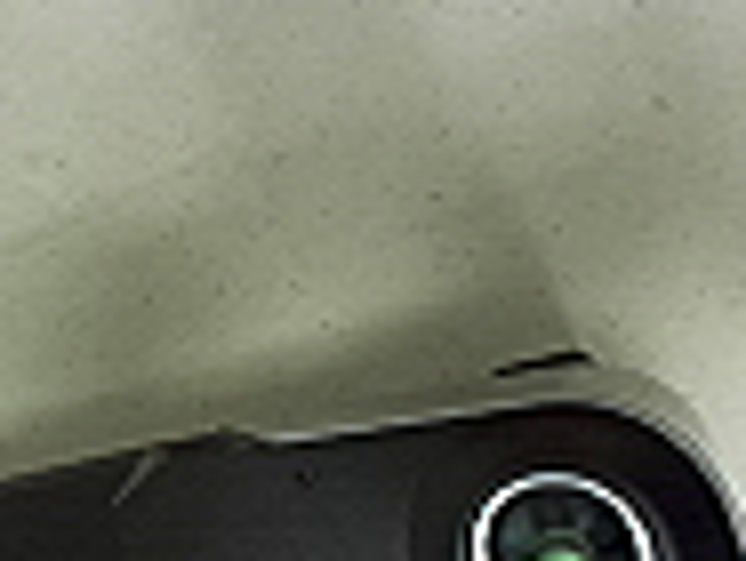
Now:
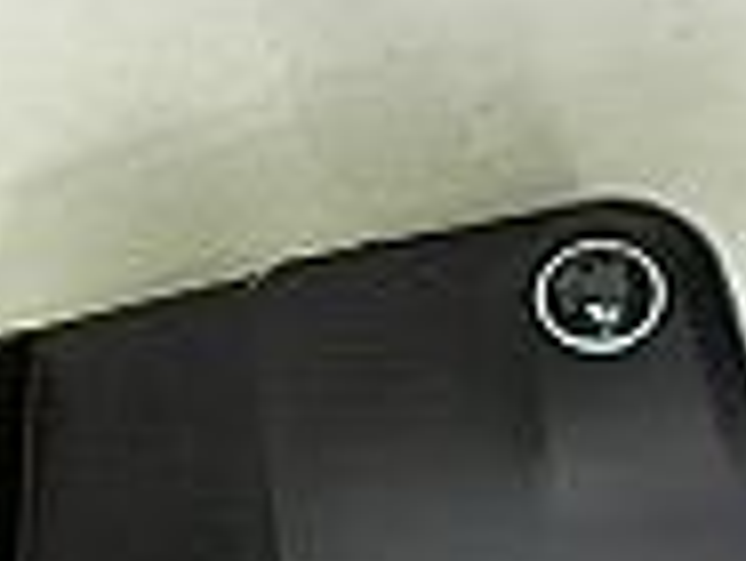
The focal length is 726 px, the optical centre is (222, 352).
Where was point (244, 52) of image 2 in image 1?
[166, 137]
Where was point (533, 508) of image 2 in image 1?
out of view
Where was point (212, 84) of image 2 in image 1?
[132, 174]
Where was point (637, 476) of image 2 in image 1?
out of view
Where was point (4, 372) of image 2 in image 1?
out of view
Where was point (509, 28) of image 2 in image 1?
[459, 103]
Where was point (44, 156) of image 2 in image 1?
out of view
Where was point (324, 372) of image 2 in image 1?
out of view
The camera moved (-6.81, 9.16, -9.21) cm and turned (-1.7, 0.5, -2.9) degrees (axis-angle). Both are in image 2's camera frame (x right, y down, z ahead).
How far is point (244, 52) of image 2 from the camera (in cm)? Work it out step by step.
Same point in image 1: (166, 137)
Lens distortion: small
Without the rotation = (166, 137) rotated by (1.7, -0.5, 2.9) degrees = (171, 110)
Shift in x = 171 − 244 = -73 px
Pixels from centre = 171 − 222 = -51 px
Depth = (focal length × move right − pixels from centre × move ahead) ÷ shift = (726 × (-6.81) − (-51) × (-9.21)) ÷ (-73) = (-4944.06 − 469.71) ÷ (-73) = -5413.77 ÷ (-73) = 74.2 cm
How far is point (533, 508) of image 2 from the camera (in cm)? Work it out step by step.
Same point in image 1: out of view, so can't triangulate
Depth ≈ 33.8 cm
